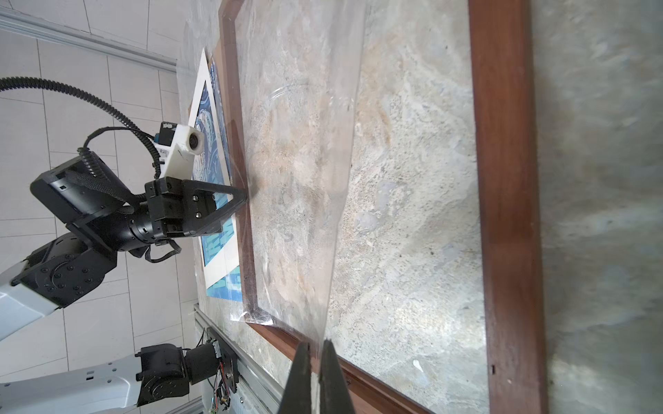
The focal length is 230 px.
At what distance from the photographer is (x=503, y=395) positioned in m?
0.106

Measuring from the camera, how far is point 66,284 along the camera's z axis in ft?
0.957

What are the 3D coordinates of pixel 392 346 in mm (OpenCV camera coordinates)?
(51, 82, 165)

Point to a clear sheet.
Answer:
[298,161]

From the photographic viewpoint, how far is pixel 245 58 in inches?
12.56

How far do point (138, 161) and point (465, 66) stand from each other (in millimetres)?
878

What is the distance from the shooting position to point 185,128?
1.025ft

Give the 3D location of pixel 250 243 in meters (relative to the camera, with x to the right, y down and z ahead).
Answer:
(-0.103, 0.028, 0.344)

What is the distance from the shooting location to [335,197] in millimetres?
199

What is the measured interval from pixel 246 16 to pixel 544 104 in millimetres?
356

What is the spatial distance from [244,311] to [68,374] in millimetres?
301

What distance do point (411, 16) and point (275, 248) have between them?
24.0 cm

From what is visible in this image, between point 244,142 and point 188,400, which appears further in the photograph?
point 188,400

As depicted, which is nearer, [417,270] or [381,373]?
[417,270]

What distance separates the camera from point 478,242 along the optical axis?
0.119 m

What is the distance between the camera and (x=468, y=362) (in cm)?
12.6

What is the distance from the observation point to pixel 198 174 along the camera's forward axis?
584mm
